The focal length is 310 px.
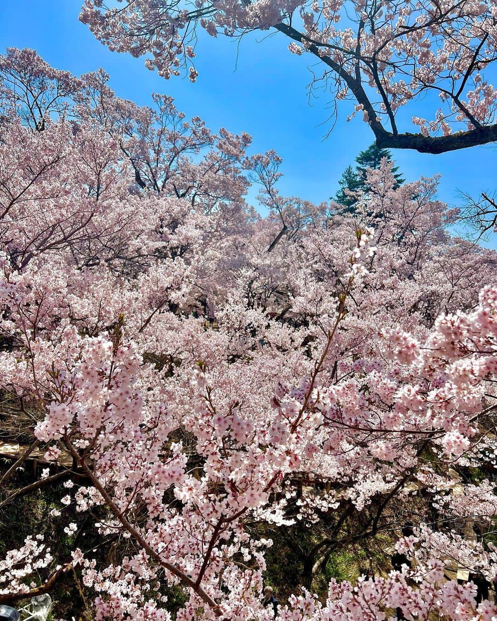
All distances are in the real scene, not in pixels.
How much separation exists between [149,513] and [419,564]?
344 centimetres

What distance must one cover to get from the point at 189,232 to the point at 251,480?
13394 millimetres

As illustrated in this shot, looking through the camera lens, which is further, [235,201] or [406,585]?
[235,201]

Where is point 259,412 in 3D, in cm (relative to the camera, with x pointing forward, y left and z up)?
(732, -25, -238)

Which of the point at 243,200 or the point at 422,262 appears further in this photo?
the point at 243,200

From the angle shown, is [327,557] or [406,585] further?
[327,557]

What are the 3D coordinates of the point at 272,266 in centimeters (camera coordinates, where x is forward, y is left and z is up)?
(1814, -140, 257)

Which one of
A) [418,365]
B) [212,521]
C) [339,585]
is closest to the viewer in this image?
[418,365]

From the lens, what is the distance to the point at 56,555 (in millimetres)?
6625

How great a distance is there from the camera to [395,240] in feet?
63.0

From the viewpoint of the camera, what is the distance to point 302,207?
2472 cm

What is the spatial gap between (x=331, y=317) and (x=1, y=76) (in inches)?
767

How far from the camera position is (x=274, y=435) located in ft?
7.07

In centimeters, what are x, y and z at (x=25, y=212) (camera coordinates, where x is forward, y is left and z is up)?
(757, 539, 238)

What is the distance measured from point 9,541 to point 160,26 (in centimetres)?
988

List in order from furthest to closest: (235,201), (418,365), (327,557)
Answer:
(235,201)
(327,557)
(418,365)

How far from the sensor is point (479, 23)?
13.5 ft

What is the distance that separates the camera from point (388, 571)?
25.7 feet

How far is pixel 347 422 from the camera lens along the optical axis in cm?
313

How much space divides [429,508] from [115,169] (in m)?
13.5

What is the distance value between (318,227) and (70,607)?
74.8 feet

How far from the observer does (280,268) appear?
18203 mm

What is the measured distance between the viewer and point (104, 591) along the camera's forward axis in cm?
613
